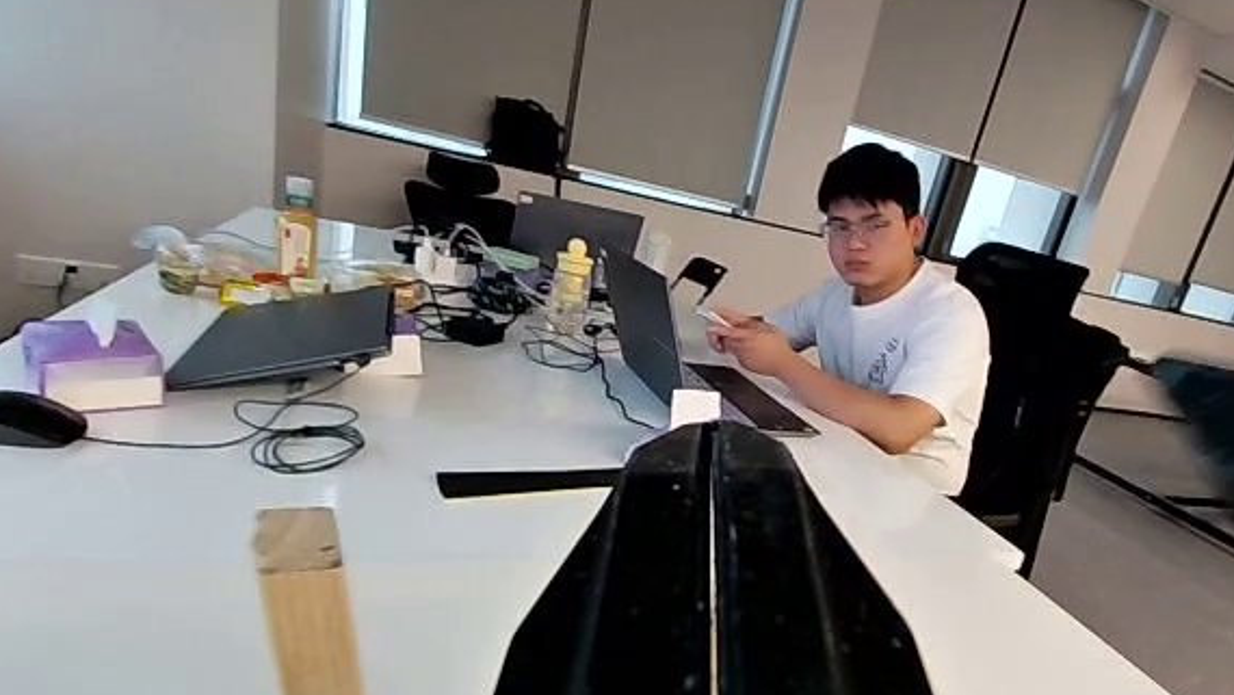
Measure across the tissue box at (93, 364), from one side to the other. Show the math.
True span ≈ 8.1 cm
Edge pixels: (93, 330), (93, 410)
Apparent span = 410 − 330 = 80 px
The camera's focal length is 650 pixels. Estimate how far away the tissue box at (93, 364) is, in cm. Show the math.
Depth = focal length × true span ÷ apparent span = 650 × 8.1 ÷ 80 = 65.8 cm
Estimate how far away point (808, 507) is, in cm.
7.4
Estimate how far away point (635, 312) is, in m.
1.045
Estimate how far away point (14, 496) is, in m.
0.505
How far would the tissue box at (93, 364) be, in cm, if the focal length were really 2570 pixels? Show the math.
Depth = focal length × true span ÷ apparent span = 2570 × 8.1 ÷ 80 = 260.2 cm
